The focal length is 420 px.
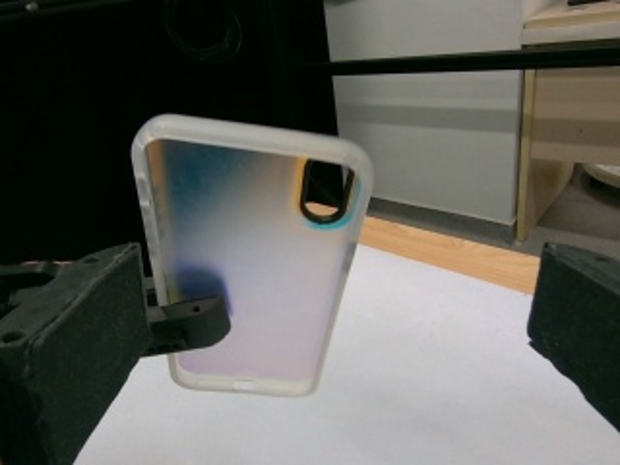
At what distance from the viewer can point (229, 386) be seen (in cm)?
21.7

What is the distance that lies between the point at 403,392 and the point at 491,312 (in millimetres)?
125

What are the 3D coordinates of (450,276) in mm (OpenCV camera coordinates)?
(152, 47, 459)

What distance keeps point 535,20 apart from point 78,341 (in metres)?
1.452

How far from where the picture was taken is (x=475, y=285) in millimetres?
440

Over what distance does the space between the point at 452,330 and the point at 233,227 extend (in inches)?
11.74

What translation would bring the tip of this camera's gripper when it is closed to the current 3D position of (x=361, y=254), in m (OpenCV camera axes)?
(0.057, 0.022, 0.417)

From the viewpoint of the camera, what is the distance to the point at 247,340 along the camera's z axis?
0.195 meters

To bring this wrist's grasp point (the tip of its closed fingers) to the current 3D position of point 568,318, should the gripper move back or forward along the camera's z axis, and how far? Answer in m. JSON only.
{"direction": "back", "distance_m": 0.028}

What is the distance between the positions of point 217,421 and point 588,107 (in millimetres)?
1343

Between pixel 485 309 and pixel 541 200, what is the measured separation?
142.4cm

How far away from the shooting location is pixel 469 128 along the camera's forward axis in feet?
4.823

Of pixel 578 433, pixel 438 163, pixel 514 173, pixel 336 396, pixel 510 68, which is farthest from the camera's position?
pixel 438 163

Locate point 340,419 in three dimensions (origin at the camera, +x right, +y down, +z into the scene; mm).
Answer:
(23, 146, 329)

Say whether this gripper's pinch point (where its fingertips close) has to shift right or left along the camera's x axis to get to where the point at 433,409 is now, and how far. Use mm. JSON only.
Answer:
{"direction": "right", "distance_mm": 87}

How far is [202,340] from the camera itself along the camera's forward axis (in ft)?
0.582

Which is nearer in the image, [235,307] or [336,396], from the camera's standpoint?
[235,307]

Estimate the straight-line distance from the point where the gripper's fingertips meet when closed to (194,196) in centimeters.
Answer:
6.3

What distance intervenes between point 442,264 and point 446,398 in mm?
212

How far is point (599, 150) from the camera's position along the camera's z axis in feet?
4.129

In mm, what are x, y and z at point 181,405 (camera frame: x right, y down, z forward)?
(-114, 153, 367)

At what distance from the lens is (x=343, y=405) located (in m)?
0.339

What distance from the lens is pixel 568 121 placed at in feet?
4.187

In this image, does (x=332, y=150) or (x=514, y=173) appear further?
(x=514, y=173)

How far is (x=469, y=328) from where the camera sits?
0.390 meters

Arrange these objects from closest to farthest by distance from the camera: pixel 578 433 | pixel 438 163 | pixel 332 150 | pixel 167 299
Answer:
pixel 332 150 → pixel 167 299 → pixel 578 433 → pixel 438 163

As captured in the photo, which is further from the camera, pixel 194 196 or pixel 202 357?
pixel 202 357
